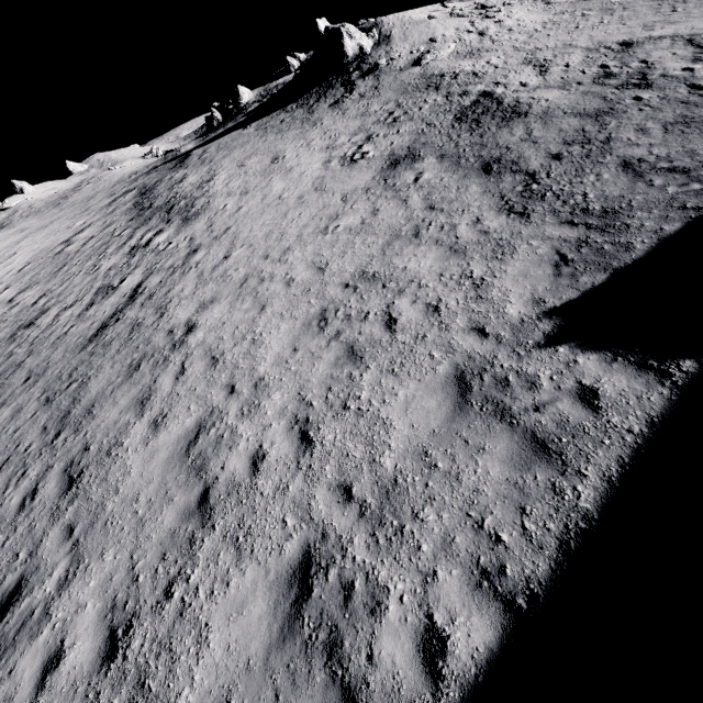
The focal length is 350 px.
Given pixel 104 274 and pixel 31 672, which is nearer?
pixel 31 672

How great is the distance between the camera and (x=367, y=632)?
4.37 metres

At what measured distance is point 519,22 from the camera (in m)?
22.9

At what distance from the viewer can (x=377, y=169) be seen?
14.8 m

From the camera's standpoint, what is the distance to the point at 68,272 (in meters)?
17.8

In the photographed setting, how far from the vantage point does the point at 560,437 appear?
520cm

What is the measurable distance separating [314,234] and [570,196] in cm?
783

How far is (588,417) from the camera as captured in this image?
5.26 meters

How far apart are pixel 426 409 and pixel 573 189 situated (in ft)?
25.8

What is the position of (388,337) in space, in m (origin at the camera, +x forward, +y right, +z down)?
(7.96, 0.83, -0.31)

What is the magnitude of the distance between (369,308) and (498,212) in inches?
190

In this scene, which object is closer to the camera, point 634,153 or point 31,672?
point 31,672

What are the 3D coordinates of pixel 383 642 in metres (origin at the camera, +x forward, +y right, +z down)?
(4.24, 0.39, 3.50)

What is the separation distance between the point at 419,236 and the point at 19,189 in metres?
91.1

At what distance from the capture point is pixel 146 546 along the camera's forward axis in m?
6.27

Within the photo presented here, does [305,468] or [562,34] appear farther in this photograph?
[562,34]

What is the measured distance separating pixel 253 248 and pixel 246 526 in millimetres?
10238

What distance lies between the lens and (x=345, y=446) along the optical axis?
6402 mm

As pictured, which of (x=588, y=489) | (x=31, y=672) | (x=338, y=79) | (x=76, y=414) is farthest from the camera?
(x=338, y=79)

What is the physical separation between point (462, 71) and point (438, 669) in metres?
26.1

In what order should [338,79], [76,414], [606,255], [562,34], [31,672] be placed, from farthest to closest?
[338,79]
[562,34]
[76,414]
[606,255]
[31,672]

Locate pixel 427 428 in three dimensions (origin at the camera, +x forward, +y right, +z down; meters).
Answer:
(6.12, 1.33, 1.35)

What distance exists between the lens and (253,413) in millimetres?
7711
